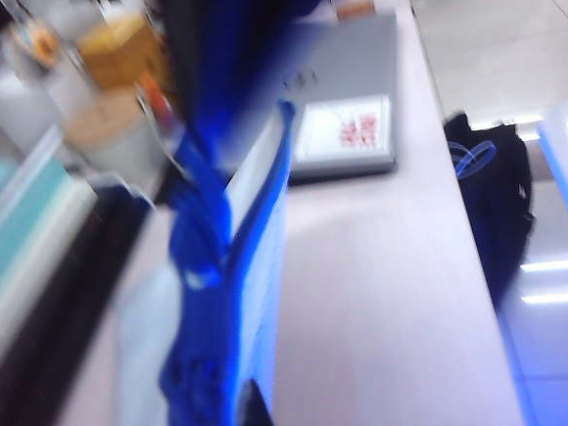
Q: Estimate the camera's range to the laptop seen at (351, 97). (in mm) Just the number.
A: 505
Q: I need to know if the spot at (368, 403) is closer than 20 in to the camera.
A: yep
